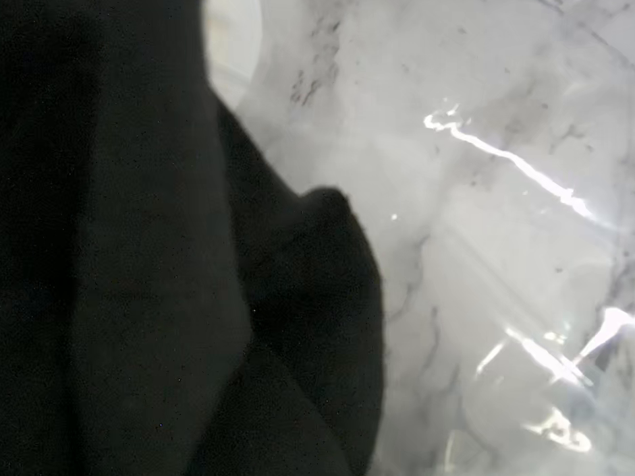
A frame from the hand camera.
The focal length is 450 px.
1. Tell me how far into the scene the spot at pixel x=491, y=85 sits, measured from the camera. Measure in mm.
115 mm
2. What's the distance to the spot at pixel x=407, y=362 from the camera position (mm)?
100 mm
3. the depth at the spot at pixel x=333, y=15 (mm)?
112 mm
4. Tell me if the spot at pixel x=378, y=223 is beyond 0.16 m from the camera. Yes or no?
no
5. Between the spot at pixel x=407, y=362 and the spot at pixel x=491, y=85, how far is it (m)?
0.064 m
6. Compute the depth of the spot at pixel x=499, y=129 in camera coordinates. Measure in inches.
4.5 in
